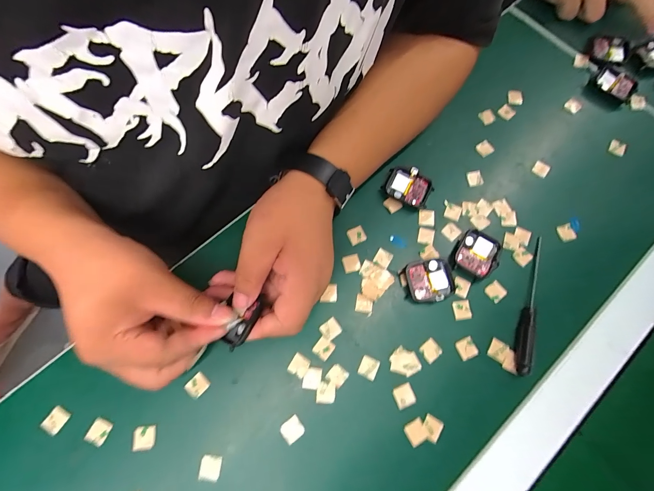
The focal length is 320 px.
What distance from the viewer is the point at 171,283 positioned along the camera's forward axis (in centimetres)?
23.8

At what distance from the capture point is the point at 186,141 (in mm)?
235

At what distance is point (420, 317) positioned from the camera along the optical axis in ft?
0.980

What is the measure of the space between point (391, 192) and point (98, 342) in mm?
271

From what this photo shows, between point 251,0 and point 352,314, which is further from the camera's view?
point 352,314

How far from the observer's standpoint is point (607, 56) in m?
0.384

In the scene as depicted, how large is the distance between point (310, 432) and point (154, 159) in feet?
0.831

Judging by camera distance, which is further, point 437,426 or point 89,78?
point 437,426

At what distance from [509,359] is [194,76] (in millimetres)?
330

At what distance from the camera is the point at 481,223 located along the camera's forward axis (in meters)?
0.322

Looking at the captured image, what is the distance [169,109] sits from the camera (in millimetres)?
216

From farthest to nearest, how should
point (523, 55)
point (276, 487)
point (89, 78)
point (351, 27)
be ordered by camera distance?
1. point (523, 55)
2. point (276, 487)
3. point (351, 27)
4. point (89, 78)

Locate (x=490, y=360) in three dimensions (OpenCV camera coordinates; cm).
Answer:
(14.7, 10.4, 28.9)

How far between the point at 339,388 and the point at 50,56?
29.3 cm

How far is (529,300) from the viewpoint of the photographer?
0.982 ft

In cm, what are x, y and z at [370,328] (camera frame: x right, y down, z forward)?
(4.0, 7.6, 29.5)

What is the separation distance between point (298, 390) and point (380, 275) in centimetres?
12.5

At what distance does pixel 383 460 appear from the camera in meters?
0.262

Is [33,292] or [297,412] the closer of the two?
[297,412]

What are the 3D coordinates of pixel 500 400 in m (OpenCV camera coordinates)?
(0.149, 0.133, 0.277)

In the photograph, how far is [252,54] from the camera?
19.4 cm

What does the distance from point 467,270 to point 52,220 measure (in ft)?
1.122

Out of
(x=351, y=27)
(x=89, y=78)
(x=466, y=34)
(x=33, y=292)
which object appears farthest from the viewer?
(x=33, y=292)
